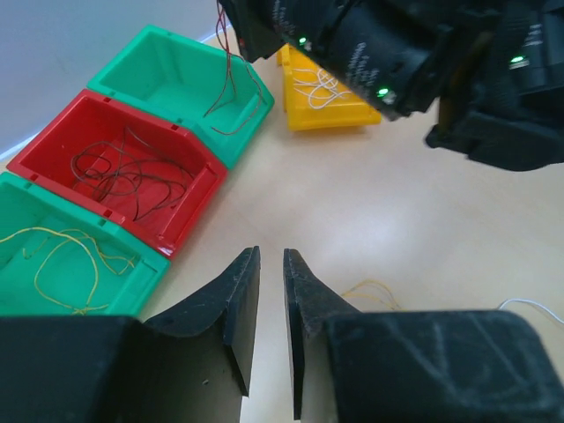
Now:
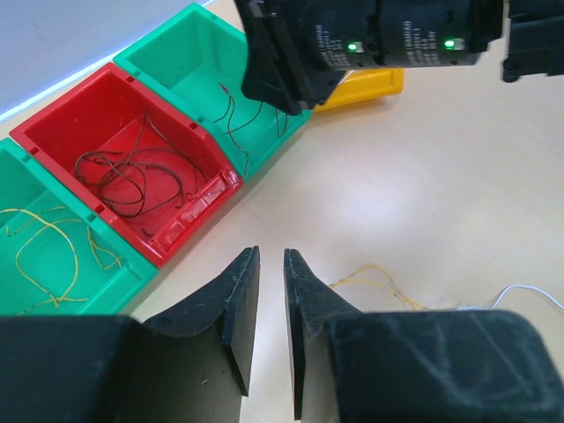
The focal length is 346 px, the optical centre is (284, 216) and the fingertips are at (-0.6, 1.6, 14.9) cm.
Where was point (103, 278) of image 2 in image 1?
[119, 282]
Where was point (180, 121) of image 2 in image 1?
[161, 125]
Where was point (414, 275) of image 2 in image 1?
[413, 289]
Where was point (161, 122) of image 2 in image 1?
[143, 132]
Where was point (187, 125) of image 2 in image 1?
[169, 128]
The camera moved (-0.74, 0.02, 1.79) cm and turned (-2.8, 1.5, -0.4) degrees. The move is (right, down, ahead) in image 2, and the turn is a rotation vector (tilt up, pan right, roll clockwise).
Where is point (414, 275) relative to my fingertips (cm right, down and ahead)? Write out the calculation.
Same point in image 1: (413, 289)
Lens distortion: small
Corrected for the turn = (413, 289) rotated by (2.8, -1.5, 0.4) degrees = (401, 272)
Parallax in x = 401 - 414 = -13 px
Pixels from centre = 401 - 284 = 117 px
Depth = (focal length × move right - pixels from centre × move ahead) / parallax = (346 × (-0.74) - 117 × 1.79) / (-13) = (-256.04 - 209.43) / (-13) = -465.47 / (-13) = 35.8 cm
Right of the camera = (x - centre x) × depth / focal length = (414 - 284) × 35.8 / 346 = 13.5 cm
Down from the camera = (y - centre y) × depth / focal length = (275 - 216) × 35.8 / 346 = 6.1 cm
From the fingertips = (right, down, depth) - fingertips = (13.5, 6.1, 35.8) - (-0.6, 1.6, 14.9) = (14.1, 4.5, 20.9) cm
Between the fingers? no
